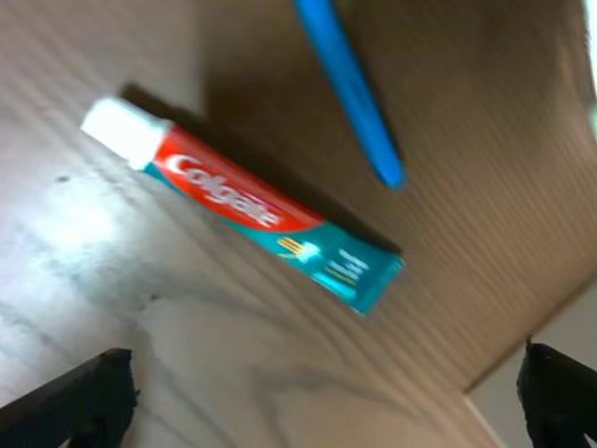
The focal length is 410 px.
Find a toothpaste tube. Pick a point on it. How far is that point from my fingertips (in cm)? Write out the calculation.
Where the fingertips would meet: pixel (314, 368), depth ~ 9.5 cm
Toothpaste tube: pixel (353, 268), depth ~ 19.1 cm
Ahead = object depth - fingertip depth = 19.1 - 9.5 = 9.6 cm
Right of the fingertips ~ 1.8 cm
Down from the fingertips ~ -1.3 cm
Total distance = sqrt(ahead**2 + right**2 + down**2) = sqrt(9.6**2 + 1.8**2 + (-1.3)**2) = 9.9 cm
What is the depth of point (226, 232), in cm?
18.1
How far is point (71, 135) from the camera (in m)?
0.15
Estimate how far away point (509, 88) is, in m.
0.19
